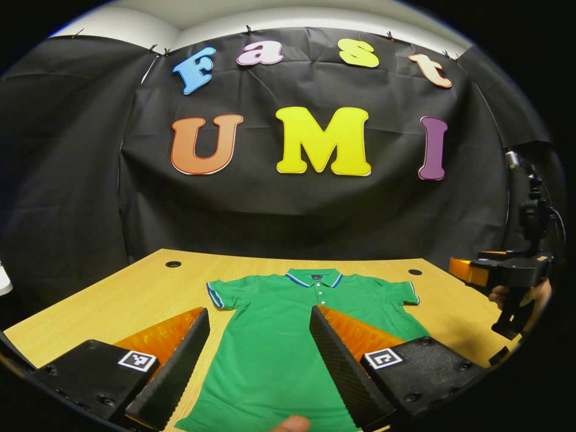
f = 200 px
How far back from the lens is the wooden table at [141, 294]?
33.9 centimetres.

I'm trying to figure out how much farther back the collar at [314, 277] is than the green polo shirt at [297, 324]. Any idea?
20.1 centimetres.

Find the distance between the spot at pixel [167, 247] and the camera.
73.8 centimetres.

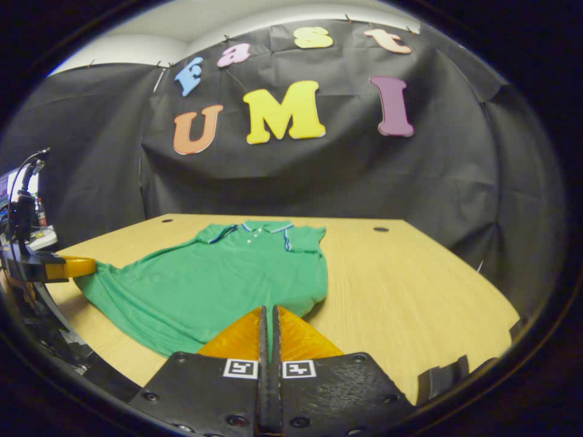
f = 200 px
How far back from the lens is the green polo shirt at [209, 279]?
32.2 centimetres.

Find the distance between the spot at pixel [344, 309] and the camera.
24.2 centimetres.

